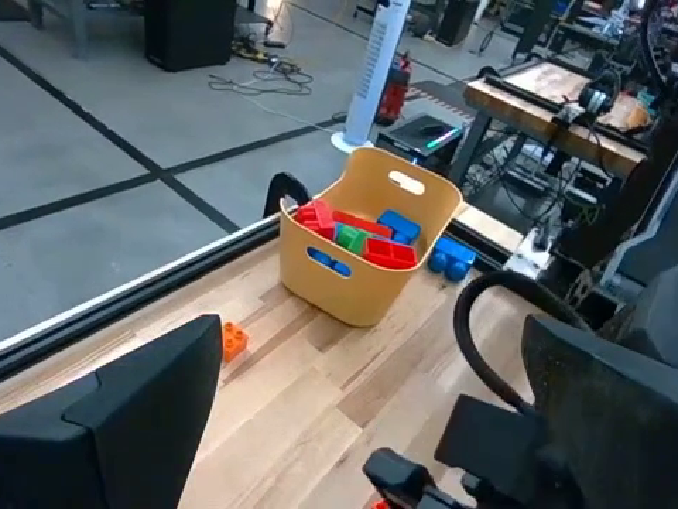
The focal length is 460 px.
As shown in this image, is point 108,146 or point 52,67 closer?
point 108,146

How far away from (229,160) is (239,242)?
2.013 metres

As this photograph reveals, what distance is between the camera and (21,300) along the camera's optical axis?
1.511 m

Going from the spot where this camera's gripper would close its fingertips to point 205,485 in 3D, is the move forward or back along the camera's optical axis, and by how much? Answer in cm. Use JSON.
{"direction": "forward", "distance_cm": 28.6}

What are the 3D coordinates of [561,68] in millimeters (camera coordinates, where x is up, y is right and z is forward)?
(926, 1109, 2284)

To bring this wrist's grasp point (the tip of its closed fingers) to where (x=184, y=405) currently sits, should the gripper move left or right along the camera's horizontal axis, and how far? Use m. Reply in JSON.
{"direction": "left", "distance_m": 0.038}

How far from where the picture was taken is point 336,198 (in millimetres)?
715

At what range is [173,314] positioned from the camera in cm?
52.6

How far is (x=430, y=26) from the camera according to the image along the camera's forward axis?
5.368 meters

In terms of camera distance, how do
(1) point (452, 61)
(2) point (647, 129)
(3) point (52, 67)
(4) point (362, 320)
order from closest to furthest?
(4) point (362, 320) → (2) point (647, 129) → (3) point (52, 67) → (1) point (452, 61)

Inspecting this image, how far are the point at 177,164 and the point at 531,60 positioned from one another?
1.860m

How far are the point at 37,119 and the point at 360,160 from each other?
7.813 feet

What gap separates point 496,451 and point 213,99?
322.5cm

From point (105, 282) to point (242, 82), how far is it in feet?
7.383

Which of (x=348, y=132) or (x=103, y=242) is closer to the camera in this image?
(x=103, y=242)

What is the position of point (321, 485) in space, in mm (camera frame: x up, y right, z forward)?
(-214, -17, 420)

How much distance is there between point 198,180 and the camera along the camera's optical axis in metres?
2.303

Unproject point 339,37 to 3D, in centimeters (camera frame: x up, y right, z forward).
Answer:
(236.2, 0.6, 499.1)

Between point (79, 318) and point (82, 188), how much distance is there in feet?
5.983

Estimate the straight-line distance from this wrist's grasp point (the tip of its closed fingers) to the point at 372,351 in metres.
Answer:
0.463

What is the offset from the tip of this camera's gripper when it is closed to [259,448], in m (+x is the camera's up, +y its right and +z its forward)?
(-0.165, -0.085, 0.322)

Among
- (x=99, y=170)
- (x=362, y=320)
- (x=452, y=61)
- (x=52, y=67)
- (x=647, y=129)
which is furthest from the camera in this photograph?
(x=452, y=61)

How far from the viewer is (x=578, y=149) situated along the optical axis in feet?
5.099

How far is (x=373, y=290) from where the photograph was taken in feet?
1.740

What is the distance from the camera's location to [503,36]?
560.1cm

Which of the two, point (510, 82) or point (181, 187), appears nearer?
point (510, 82)

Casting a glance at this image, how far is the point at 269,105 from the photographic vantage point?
10.588 feet
